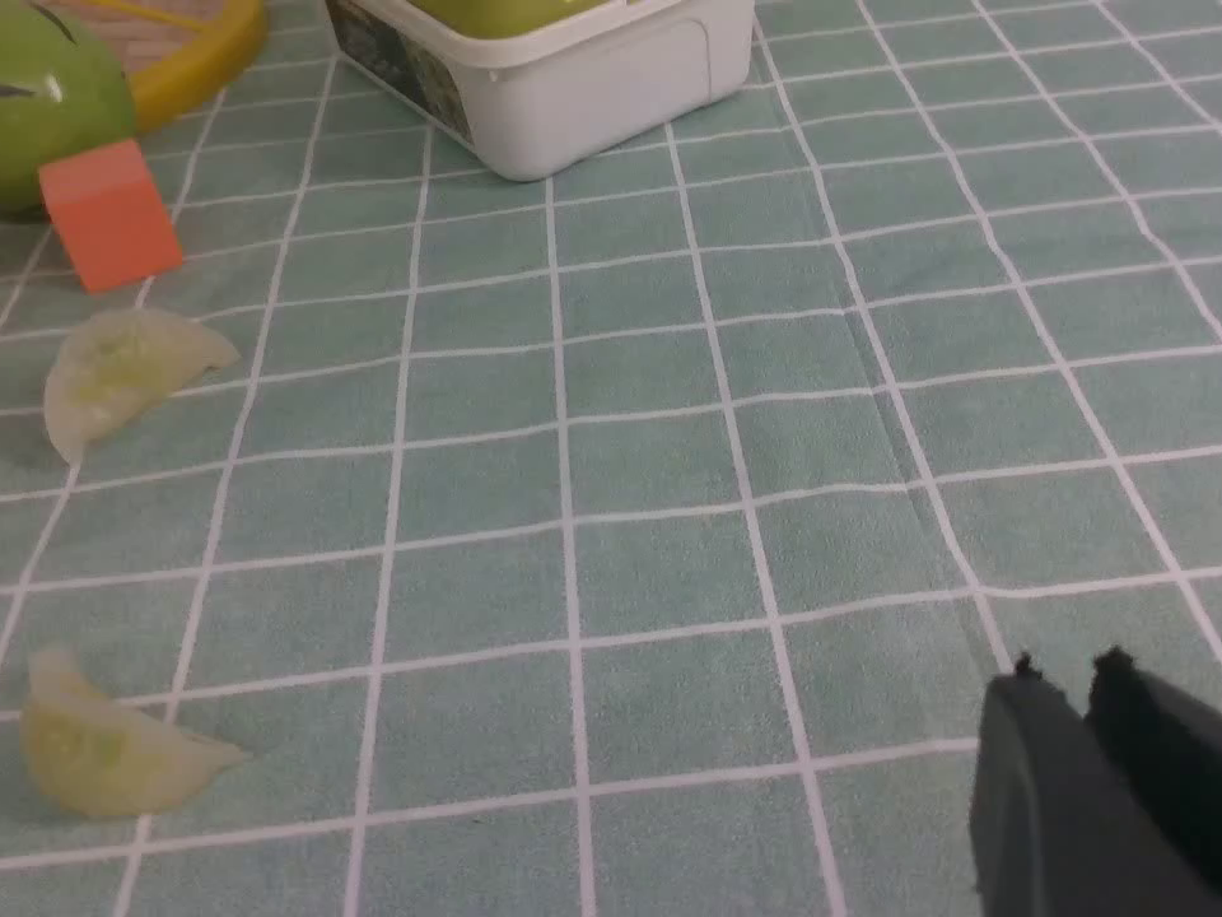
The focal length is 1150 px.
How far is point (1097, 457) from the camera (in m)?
0.30
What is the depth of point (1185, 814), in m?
0.09
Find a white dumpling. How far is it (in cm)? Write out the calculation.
Position in the image: (134, 354)
Opposite edges: (45, 414), (193, 321)
Apparent size = √((193 − 45)² + (414 − 321)²) = 175 px
Physical size ≈ 5.3 cm
Depth = focal length × physical size / apparent size = 1150 × 5.3 / 175 = 34.8 cm
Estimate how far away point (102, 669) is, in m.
0.29
